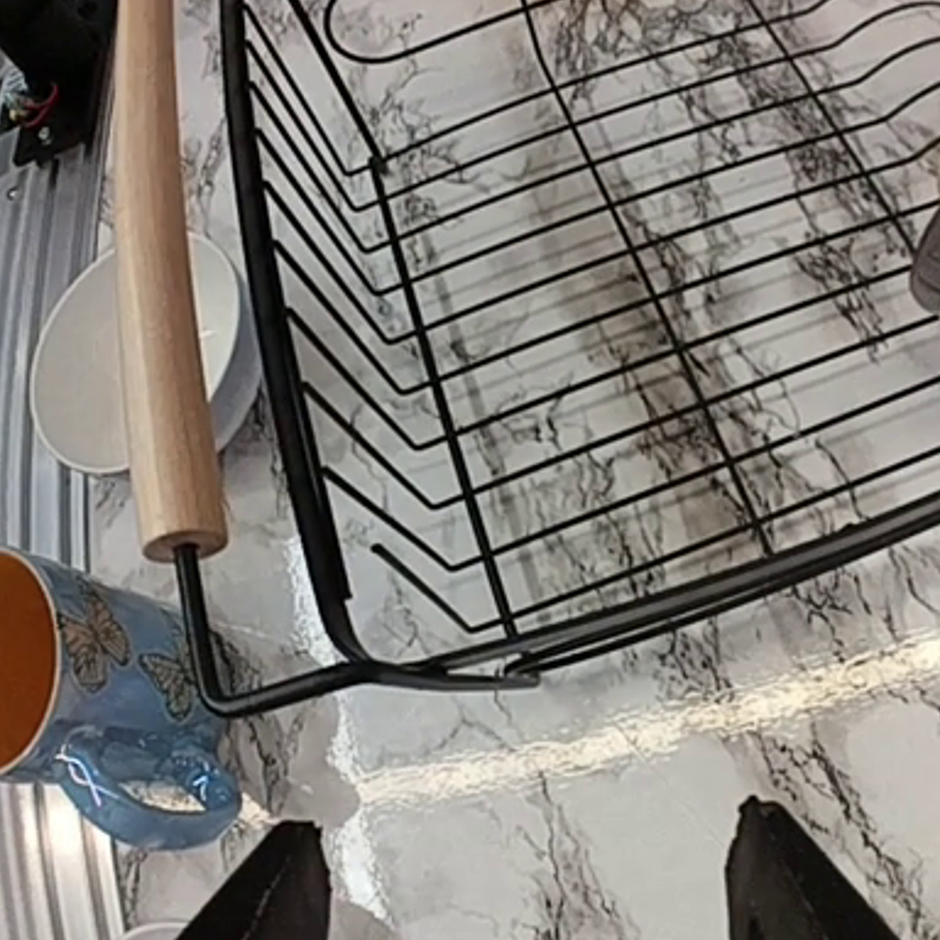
Would swinging the camera right bring the white bowl @ x=74, y=383 closer to the middle of the image?
no

If this photo were rotated a quarter turn anticlockwise, which part would the patterned mug end up in, top or bottom?
bottom

Is the pixel column number of the white bowl @ x=74, y=383 lower than that of the image's centre column?
yes

